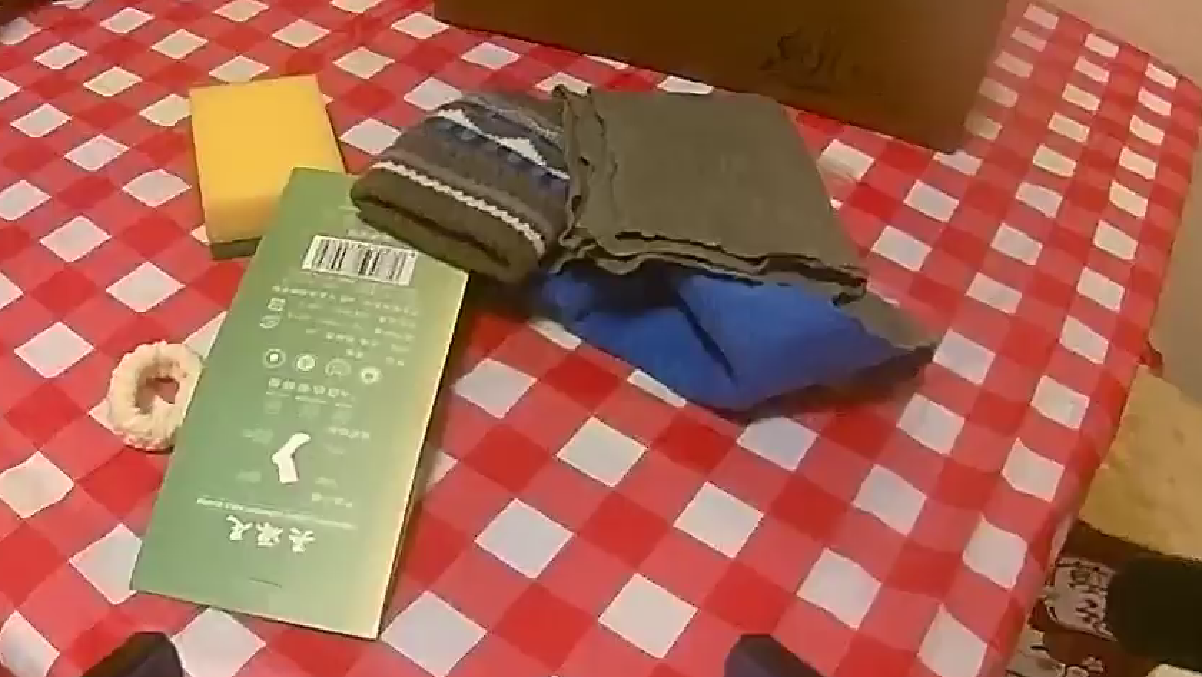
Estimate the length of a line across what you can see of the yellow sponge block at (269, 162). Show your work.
Actual size ≈ 7.1 cm
Edge pixels: (194, 177), (339, 149)
Size in pixels = √((339 - 194)² + (177 - 149)²) = 148 px
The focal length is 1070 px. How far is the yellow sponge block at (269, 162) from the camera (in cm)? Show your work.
Distance from the camera = focal length × actual size / size in pixels = 1070 × 7.1 / 148 = 51.3 cm
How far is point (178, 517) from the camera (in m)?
0.39
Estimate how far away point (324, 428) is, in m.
0.40
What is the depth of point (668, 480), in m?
0.42
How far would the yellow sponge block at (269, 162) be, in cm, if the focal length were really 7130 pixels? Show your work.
Distance from the camera = focal length × actual size / size in pixels = 7130 × 7.1 / 148 = 342.0 cm
